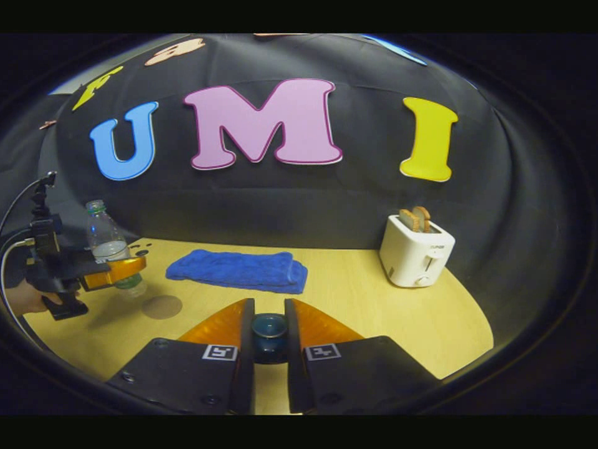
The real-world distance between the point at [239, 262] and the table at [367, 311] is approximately 339 millimeters.
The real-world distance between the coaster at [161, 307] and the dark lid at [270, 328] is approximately 382 millimeters.
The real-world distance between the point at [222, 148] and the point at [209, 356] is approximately 483 millimeters.
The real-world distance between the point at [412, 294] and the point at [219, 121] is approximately 655 millimeters.
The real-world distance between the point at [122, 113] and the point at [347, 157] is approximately 687 millimeters.
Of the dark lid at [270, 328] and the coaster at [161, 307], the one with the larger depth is the coaster.
